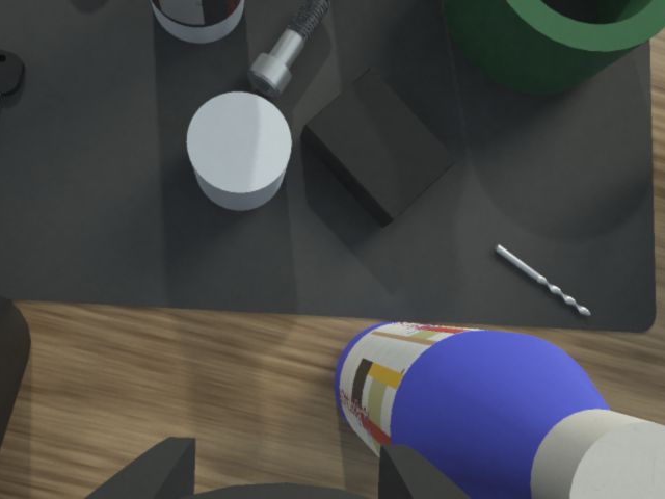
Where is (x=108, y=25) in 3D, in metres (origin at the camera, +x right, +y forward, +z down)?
(-0.109, 0.256, -0.109)

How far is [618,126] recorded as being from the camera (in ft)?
0.97

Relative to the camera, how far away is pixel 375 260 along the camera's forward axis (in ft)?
0.87

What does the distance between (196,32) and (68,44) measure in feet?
0.21

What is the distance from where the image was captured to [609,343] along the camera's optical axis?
28.2cm

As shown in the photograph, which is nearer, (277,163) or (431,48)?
(277,163)

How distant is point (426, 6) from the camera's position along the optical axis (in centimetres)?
28.5

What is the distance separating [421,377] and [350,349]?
0.324 ft

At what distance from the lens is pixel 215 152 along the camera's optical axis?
8.59 inches

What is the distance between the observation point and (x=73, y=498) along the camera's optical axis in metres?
0.23

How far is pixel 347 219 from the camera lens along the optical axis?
266 millimetres

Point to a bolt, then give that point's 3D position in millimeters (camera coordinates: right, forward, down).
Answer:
(287, 50), at (-22, 254, -94)

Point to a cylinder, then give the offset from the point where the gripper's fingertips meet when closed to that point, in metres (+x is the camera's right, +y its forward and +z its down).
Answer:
(239,150), offset (-0.028, 0.091, -0.094)

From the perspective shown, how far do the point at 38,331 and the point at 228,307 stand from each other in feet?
0.28

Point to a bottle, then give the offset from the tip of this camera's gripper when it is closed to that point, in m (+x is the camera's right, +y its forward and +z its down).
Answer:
[508, 418], offset (0.051, -0.005, -0.014)

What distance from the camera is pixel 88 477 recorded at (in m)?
0.23

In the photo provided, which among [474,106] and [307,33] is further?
[474,106]

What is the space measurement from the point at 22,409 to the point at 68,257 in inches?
2.75

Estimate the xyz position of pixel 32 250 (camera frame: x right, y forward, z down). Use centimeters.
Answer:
(-13.7, 24.0, 0.0)

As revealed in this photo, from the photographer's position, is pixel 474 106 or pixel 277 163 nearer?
pixel 277 163
